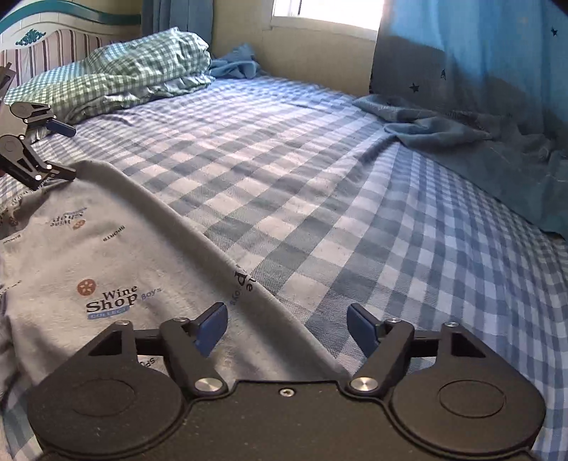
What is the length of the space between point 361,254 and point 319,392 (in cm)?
19.8

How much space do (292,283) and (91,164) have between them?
1.024ft

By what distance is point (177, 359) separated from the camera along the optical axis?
0.215ft

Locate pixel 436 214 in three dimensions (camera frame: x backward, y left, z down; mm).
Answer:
(-316, -198, -40)

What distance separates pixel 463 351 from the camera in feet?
0.233

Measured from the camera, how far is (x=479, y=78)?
0.568m

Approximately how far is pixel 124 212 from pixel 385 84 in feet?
2.914

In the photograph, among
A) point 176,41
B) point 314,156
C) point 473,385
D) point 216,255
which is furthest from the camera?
point 176,41

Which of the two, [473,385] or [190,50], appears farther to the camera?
[190,50]

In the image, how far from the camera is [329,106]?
641 mm

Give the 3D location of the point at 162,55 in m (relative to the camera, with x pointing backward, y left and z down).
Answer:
(-0.528, 0.346, -0.519)

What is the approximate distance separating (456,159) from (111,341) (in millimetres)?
643

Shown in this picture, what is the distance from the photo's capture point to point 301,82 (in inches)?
34.42

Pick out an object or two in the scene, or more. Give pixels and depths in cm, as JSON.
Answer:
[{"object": "rumpled gingham pillow", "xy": [134, 67], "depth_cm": 49.2}]

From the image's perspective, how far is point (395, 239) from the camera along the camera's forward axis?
26.5cm

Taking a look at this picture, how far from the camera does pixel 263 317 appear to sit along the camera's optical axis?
0.500 ft

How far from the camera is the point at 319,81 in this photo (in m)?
0.882

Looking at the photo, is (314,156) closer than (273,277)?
No
